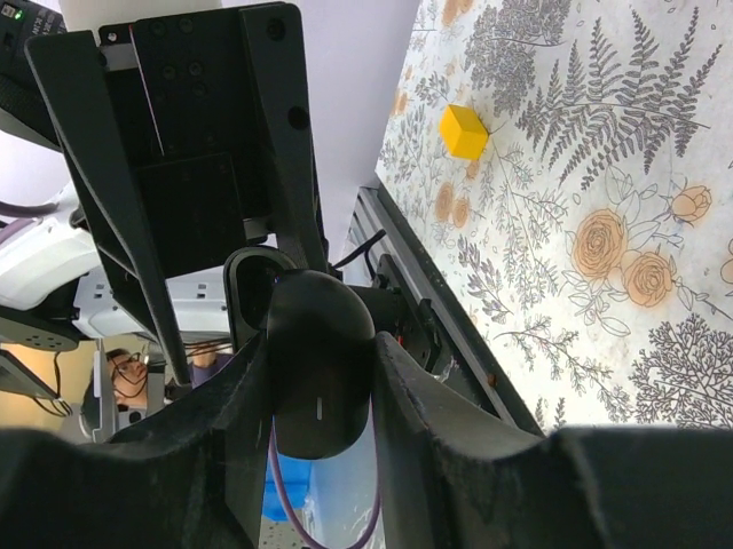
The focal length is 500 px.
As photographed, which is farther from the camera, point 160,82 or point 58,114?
point 160,82

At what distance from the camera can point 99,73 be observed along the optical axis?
15.4 cm

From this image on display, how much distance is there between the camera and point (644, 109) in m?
0.270

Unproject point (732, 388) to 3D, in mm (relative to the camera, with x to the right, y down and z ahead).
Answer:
(146, 46, 209)

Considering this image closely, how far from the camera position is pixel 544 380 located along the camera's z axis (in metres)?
0.318

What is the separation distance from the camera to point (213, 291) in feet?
1.571

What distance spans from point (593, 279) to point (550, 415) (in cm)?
8.7

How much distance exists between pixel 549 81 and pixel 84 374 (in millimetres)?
868

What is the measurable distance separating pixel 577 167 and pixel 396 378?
0.257 meters

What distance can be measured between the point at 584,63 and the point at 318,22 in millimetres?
444

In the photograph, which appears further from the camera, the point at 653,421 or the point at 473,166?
the point at 473,166

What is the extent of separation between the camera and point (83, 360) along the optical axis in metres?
0.831

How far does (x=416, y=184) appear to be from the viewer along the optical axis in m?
0.568

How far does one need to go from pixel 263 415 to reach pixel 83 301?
16.71 inches

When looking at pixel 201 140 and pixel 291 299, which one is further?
pixel 201 140

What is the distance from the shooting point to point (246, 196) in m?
0.199

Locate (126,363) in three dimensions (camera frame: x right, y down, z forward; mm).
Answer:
(-430, 159, 850)

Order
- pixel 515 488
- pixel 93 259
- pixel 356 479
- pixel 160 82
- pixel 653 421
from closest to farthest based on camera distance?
pixel 515 488 < pixel 160 82 < pixel 653 421 < pixel 93 259 < pixel 356 479

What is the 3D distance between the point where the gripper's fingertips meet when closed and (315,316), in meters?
0.030

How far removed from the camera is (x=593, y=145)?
302mm

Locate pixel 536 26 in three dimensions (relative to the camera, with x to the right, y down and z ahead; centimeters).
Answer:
(12.4, -18.3, 37.6)

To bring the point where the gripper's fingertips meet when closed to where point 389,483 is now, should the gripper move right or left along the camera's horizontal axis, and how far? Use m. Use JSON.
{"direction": "right", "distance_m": 0.019}

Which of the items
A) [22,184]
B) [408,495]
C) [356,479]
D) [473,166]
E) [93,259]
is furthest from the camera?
[22,184]

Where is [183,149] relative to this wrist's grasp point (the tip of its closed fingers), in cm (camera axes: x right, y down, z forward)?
(-5.6, -6.7, 3.3)

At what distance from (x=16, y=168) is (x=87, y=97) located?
684 millimetres

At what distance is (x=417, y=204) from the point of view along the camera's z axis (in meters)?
0.555

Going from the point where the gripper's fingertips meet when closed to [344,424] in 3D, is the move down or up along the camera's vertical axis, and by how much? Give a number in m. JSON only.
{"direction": "down", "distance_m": 0.021}
